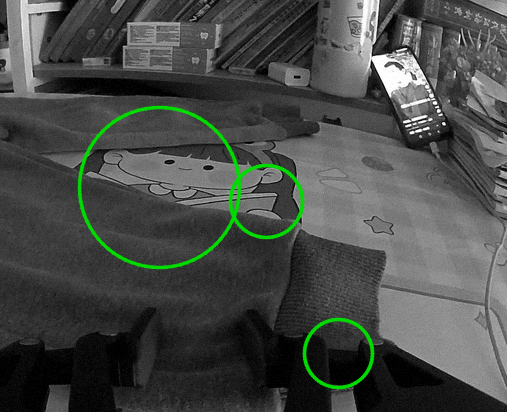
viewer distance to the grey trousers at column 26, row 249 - 0.167 m
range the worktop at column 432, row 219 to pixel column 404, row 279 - 0.102 m
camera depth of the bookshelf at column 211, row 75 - 0.524 m
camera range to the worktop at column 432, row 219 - 0.296 m
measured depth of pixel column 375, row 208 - 0.298 m
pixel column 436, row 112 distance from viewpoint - 0.461 m
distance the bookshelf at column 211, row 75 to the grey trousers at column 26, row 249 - 0.423 m
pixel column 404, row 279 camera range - 0.221 m
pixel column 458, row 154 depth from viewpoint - 0.431 m
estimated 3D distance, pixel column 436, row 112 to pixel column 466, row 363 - 0.394 m
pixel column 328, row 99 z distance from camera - 0.505 m
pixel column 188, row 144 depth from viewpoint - 0.369 m
